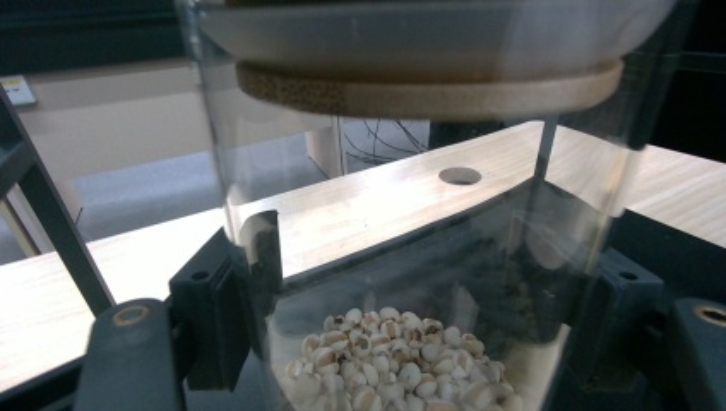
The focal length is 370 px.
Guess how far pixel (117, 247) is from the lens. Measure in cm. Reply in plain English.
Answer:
37.6 cm, roughly.
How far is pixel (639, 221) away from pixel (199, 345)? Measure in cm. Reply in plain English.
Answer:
Best guess: 39.8 cm.
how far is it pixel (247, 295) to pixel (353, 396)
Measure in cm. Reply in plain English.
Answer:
I'd say 2.7 cm.
